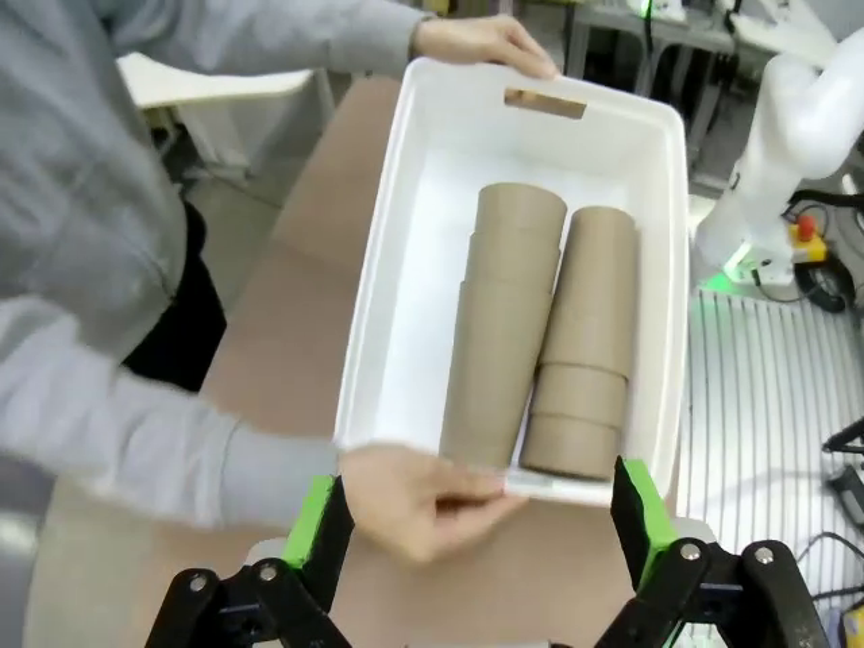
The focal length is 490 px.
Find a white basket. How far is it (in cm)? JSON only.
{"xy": [456, 142], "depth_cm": 48.6}
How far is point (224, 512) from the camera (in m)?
0.32
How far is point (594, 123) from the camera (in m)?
0.43
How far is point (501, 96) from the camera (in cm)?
42.4
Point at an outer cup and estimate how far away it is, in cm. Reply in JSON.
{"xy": [502, 316], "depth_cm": 37.1}
